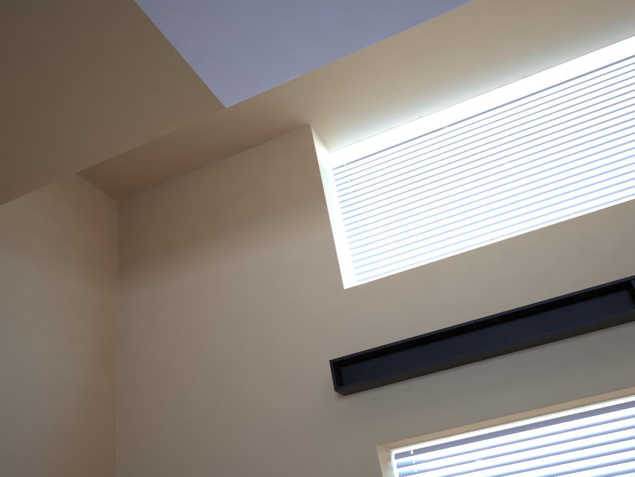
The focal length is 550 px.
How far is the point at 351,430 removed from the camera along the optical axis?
3.73 m

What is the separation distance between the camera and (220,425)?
13.5 feet

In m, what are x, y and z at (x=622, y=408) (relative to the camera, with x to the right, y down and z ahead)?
(1.94, 0.98, 3.49)

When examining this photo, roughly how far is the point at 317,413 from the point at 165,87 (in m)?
2.37

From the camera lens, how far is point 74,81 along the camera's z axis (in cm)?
264

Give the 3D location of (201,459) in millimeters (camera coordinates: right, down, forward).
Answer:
(-859, 1526, 4061)

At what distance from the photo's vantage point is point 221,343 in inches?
172

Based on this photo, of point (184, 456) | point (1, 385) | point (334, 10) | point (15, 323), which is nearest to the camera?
point (334, 10)

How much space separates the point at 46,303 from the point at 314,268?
2.04 meters

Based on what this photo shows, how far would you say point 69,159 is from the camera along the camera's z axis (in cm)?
312

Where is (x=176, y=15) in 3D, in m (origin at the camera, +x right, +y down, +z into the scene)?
(-0.62, -1.04, 2.41)

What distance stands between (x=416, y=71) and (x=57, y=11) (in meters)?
2.97

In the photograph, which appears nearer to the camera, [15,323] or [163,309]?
[15,323]

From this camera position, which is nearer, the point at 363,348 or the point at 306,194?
the point at 363,348

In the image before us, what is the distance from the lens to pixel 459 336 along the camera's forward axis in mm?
3669

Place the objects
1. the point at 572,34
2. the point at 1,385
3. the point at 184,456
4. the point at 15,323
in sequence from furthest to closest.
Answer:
the point at 572,34, the point at 184,456, the point at 15,323, the point at 1,385

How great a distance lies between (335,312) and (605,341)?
1790mm

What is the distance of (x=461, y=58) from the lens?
4485mm

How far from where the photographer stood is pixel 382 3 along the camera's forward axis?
2536 millimetres

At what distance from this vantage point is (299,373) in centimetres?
403

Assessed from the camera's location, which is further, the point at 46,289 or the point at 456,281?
the point at 46,289

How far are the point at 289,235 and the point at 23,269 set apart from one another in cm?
201

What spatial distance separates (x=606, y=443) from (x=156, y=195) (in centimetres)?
420
